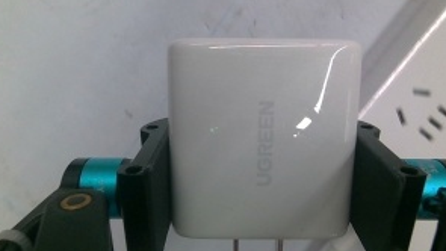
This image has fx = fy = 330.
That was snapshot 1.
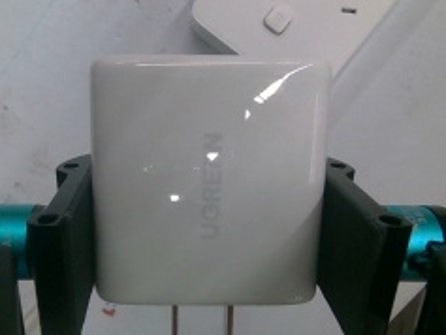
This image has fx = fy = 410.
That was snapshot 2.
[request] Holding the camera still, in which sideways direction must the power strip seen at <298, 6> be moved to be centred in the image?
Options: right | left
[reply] left
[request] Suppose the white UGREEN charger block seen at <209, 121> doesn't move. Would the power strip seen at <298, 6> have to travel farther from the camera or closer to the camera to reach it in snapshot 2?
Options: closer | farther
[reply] closer
